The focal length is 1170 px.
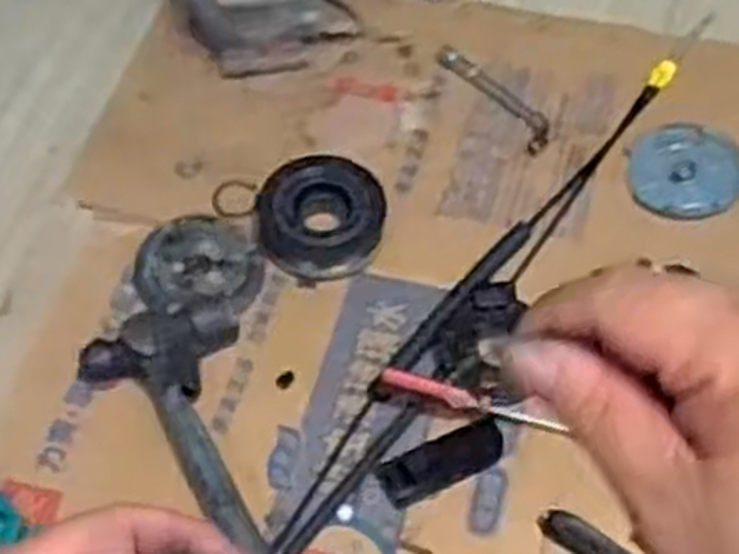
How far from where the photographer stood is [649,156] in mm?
1040

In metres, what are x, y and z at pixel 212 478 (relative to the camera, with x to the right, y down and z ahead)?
(-0.113, 0.145, 0.831)

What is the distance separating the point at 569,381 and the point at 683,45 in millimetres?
878

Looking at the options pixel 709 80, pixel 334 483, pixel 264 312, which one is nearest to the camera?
pixel 334 483

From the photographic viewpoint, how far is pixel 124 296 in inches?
37.80

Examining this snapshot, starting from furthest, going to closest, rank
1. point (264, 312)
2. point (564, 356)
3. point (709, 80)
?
1. point (709, 80)
2. point (264, 312)
3. point (564, 356)

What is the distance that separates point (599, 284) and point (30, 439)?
2.252ft

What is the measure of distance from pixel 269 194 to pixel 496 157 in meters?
0.208

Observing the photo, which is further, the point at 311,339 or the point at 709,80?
the point at 709,80

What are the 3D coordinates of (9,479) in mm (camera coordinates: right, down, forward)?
(-269, 152, 862)

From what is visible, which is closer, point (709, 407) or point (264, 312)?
point (709, 407)

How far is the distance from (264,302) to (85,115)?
0.930 feet

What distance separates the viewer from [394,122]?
107.0 cm

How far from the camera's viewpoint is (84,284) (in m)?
0.971

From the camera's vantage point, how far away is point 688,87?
3.537 feet

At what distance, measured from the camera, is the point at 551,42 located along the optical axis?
112.5 centimetres

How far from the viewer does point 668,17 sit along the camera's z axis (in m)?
1.191

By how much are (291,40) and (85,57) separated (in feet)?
0.650

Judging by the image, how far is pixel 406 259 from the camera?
0.979 m

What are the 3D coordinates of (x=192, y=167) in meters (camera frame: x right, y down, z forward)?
(-0.155, -0.095, 1.040)

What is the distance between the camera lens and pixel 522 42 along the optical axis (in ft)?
3.697

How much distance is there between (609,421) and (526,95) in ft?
2.706
